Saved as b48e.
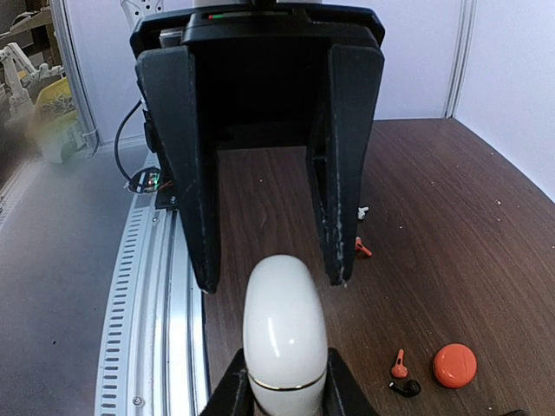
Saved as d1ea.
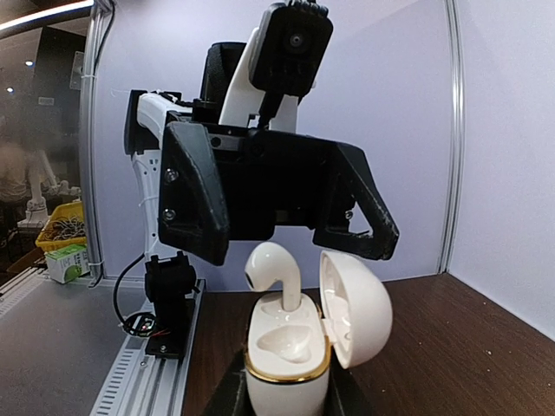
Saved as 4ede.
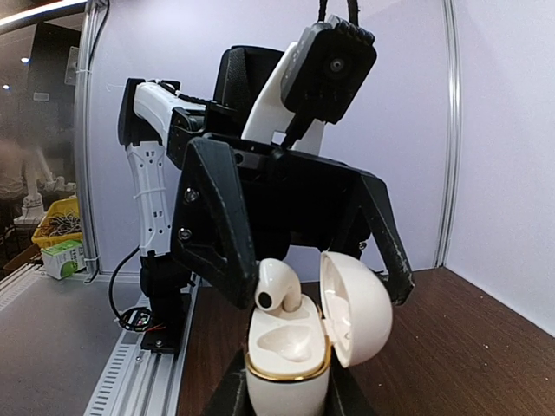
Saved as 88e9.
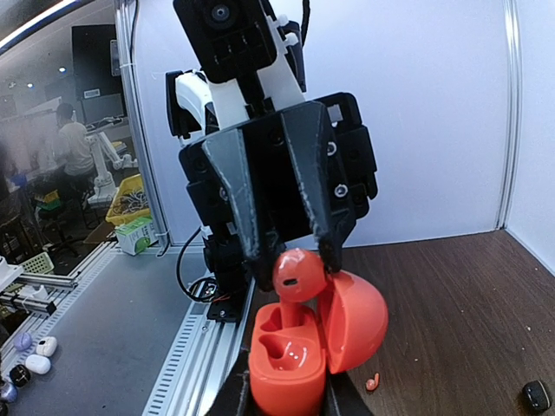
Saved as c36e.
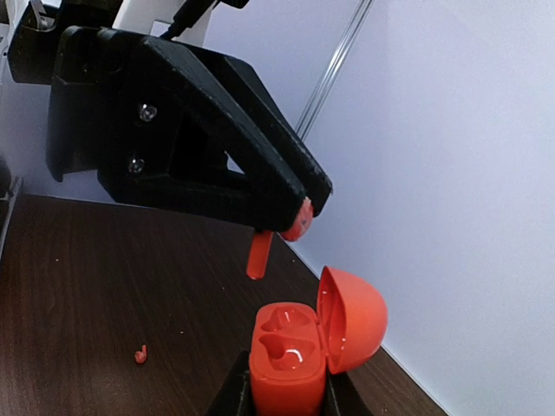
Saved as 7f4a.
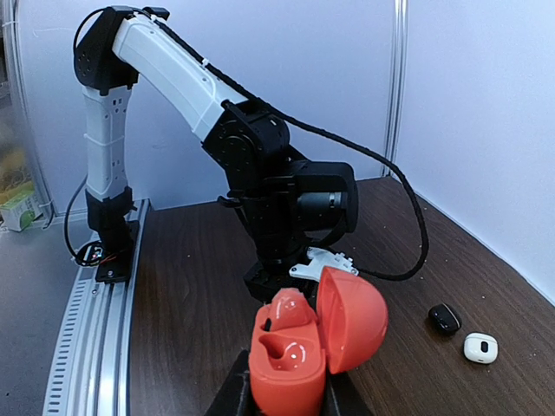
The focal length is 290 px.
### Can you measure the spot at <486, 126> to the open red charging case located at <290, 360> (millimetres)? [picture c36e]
650

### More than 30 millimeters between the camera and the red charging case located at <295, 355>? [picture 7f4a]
yep

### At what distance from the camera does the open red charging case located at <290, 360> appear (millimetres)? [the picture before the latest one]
73

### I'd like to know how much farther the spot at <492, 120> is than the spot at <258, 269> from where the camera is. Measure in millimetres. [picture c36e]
397

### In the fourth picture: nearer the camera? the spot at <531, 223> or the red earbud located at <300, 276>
red earbud located at <300, 276>

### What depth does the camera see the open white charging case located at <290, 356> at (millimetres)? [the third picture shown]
66

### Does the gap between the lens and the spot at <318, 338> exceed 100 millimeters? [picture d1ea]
nope

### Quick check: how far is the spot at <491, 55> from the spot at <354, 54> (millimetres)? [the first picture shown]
795

